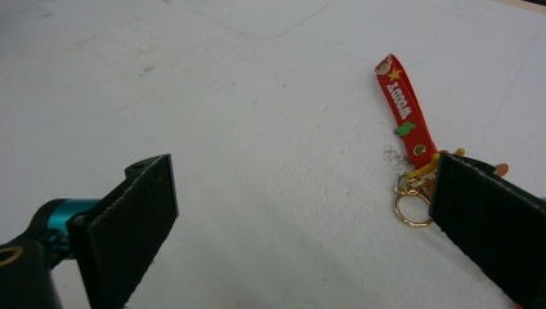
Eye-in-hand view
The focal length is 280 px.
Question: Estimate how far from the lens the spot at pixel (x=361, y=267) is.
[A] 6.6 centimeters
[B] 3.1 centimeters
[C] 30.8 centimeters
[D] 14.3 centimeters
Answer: D

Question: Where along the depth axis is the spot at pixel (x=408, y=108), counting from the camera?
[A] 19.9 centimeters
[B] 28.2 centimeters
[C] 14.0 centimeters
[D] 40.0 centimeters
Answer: A

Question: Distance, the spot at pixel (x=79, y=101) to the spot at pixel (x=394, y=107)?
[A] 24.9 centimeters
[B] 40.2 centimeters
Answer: A

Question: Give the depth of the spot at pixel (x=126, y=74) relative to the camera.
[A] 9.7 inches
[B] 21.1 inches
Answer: A

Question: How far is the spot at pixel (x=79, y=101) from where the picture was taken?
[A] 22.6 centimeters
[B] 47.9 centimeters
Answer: A

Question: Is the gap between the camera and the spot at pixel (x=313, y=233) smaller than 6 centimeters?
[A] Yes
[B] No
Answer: B

